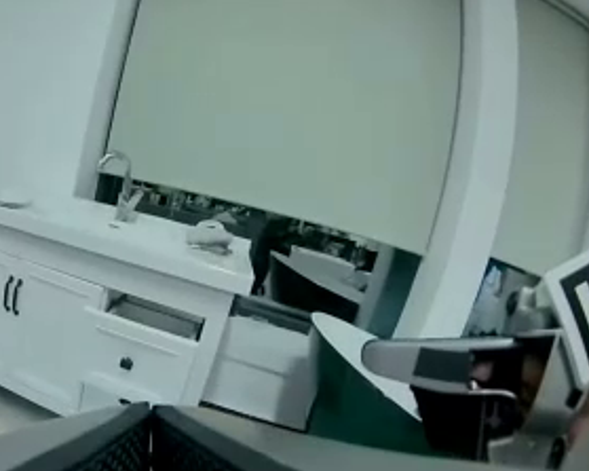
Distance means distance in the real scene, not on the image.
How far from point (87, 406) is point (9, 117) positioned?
1.348 m

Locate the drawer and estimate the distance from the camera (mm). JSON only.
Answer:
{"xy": [140, 334], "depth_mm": 644}

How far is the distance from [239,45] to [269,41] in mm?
135

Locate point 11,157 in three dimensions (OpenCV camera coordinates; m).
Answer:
(-1.238, -0.397, 1.041)

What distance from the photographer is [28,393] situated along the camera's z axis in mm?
729

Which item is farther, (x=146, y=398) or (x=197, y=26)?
(x=197, y=26)

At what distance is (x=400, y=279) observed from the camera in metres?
1.891

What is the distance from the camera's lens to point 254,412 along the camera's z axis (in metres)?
1.362

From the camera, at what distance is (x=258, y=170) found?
1.431 meters

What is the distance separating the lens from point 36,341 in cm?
71.8

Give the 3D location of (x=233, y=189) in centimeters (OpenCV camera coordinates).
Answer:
(-26.1, -20.8, 142.0)

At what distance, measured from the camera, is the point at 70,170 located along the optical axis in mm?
1108

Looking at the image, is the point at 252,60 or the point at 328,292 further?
the point at 328,292

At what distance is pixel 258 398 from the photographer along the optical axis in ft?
4.452

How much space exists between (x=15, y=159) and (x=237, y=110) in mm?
1061

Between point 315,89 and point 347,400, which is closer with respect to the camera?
point 347,400

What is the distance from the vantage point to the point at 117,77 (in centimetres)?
126.2

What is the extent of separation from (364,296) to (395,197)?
0.768 metres
